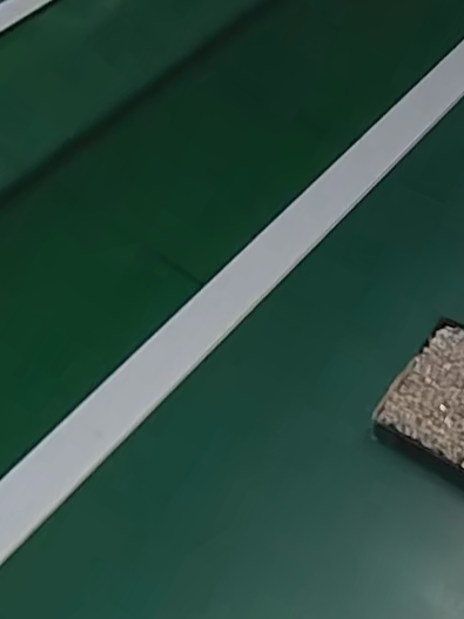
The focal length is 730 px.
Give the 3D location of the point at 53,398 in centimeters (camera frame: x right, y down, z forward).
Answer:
(-12.4, 6.2, 52.7)

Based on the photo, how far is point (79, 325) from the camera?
1.749 feet

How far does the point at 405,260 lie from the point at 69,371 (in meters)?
0.28

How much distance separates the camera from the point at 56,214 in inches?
22.39

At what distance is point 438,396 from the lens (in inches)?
17.07

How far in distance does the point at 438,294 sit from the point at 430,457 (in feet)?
0.64

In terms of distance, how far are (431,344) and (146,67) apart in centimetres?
45.5

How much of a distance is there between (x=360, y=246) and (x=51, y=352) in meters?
0.26

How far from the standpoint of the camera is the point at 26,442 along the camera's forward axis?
0.52m

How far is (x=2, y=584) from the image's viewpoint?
519 millimetres

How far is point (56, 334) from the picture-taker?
1.744 ft

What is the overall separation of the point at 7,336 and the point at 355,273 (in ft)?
0.90

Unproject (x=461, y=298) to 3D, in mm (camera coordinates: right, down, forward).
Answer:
(188, -9, 587)

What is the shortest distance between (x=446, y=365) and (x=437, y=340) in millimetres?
19

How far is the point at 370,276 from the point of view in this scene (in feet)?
1.97

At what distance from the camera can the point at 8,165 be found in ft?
2.07

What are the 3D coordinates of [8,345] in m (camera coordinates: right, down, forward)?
(-0.156, 0.025, 0.529)

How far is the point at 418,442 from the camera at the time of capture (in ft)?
1.39
